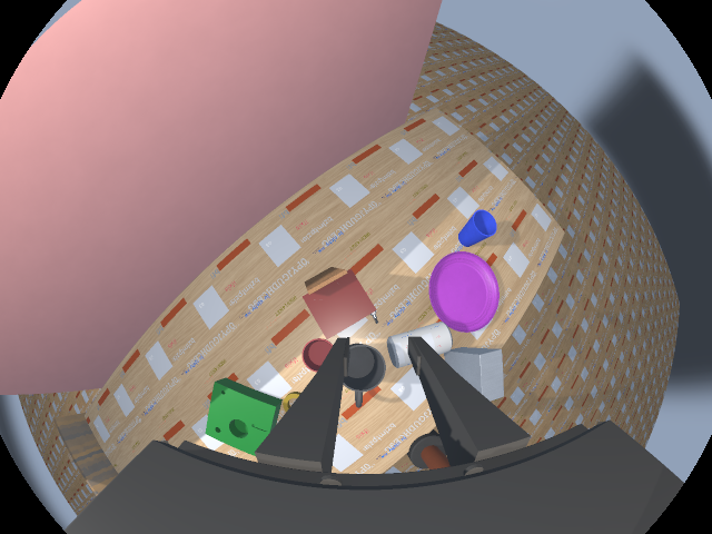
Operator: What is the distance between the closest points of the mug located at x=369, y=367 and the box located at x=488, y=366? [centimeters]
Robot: roughly 15.2 centimetres
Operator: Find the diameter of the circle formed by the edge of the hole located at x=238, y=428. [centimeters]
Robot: roughly 4.3 centimetres
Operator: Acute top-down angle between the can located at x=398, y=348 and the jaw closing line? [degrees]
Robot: roughly 14°
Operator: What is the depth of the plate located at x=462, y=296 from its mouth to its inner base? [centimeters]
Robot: roughly 2.0 centimetres
